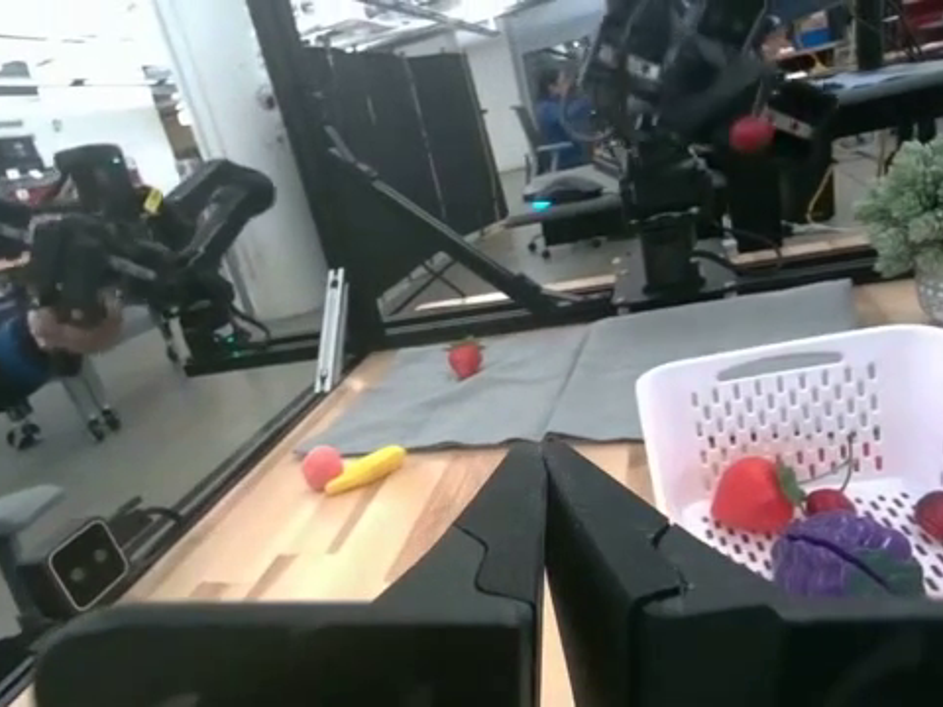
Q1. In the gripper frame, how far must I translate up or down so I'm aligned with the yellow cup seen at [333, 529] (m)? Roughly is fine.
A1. Not found

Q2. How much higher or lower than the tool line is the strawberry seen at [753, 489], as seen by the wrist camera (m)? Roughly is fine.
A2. Down 0.12 meters

